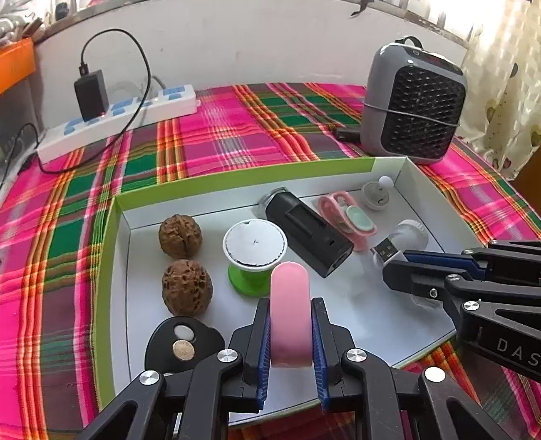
### How far from the surface at 296,254 is the surface at 343,382 (centimetres)?
Around 10.6 centimetres, point to point.

### Q: distance between the surface at 294,416 and the surface at 201,291 (centimetres)?
8.0 centimetres

### Say whether the surface at 208,192 sits closer to the lens than the surface at 294,416 does. True or false?
false

### How much distance separates the camera from the surface at 343,382 (centimetres)?
That's 6.5 centimetres.

### In this picture, how far from the camera is the surface at 207,83 (centimetres)?
44.3 centimetres from the camera.

### Kindly provide the distance between the surface at 438,353 and the surface at 207,83. Report lengths in centimetres.
Just about 53.1 centimetres.

